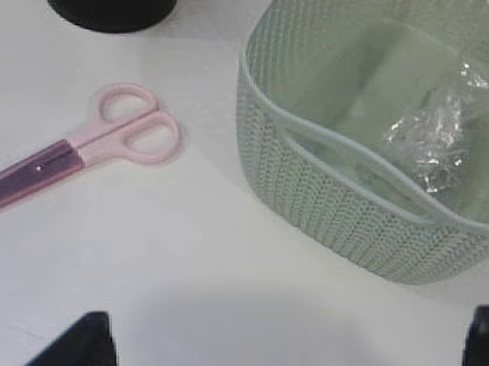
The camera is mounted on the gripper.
Q1. How far forward is the basket at (320, 191), measured from the fingertips along where the gripper points?
Options: 172 mm | 374 mm
A1. 172 mm

Q2. How far is it from the fingertips to the plastic sheet at (440, 135)?
Options: 251 mm | 853 mm | 463 mm
A2. 251 mm

Q3. Quick one: lateral offset from the jaws to the basket at (320, 191)? (Unit: mm)
A3. right 18 mm

